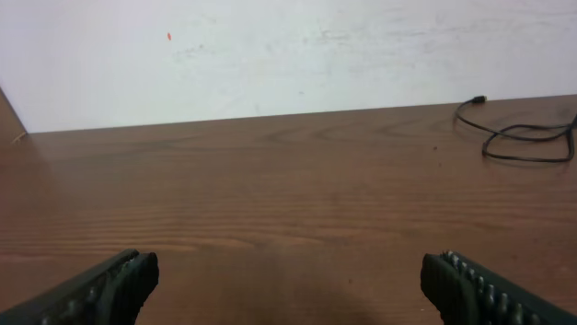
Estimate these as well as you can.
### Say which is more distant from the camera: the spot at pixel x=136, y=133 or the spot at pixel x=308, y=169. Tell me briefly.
The spot at pixel x=136, y=133 is the farther one.

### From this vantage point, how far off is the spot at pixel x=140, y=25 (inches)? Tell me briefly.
It's 20.5 inches away.

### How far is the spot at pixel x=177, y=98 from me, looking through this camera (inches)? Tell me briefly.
That's 23.2 inches.

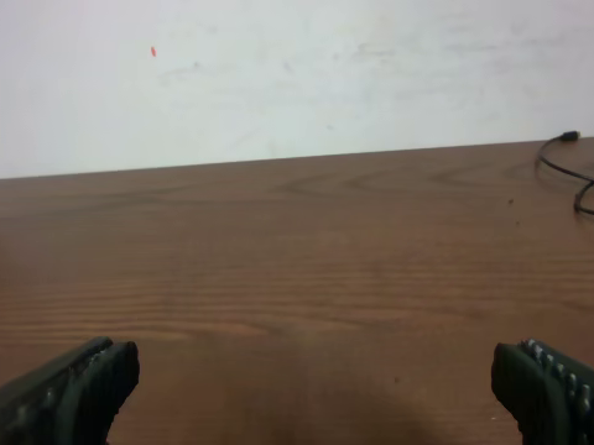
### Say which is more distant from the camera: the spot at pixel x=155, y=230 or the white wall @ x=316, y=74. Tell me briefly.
The white wall @ x=316, y=74 is the farther one.

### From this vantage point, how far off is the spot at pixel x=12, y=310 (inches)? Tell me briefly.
It's 14.8 inches away.

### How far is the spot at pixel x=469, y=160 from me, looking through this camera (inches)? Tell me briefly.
That's 21.6 inches.

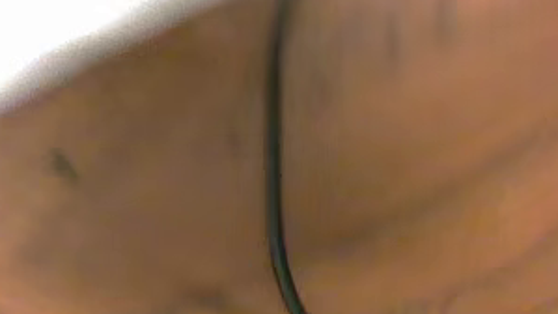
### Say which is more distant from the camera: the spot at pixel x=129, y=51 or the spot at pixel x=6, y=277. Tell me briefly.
The spot at pixel x=129, y=51 is the farther one.

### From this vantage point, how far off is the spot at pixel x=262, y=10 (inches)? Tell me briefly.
It's 9.2 inches away.

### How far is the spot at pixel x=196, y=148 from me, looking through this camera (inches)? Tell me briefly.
That's 8.3 inches.

